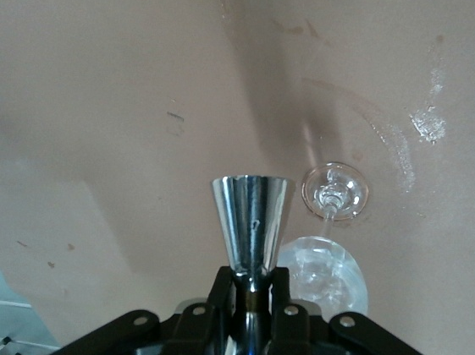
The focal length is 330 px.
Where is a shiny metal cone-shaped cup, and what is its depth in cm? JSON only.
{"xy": [252, 203], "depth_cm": 14.1}
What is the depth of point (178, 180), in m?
0.395
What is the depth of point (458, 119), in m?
0.275
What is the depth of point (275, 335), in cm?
9.9
